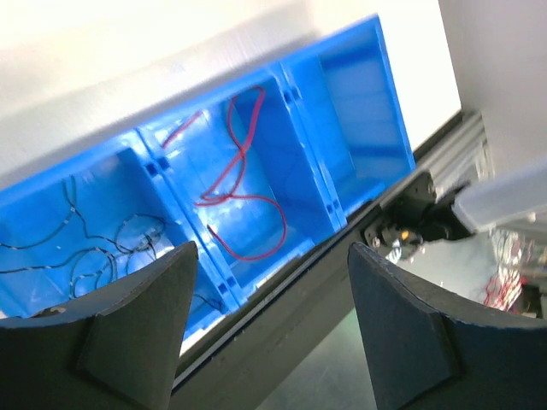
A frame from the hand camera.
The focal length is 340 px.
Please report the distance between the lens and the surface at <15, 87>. approximately 31.0 cm
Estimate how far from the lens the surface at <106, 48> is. approximately 34.3 cm
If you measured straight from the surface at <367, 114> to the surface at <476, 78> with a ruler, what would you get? approximately 38.7 cm
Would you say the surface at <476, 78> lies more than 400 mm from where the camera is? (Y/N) Y
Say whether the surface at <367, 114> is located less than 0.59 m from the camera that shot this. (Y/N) Y
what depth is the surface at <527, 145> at approximately 69.3 cm
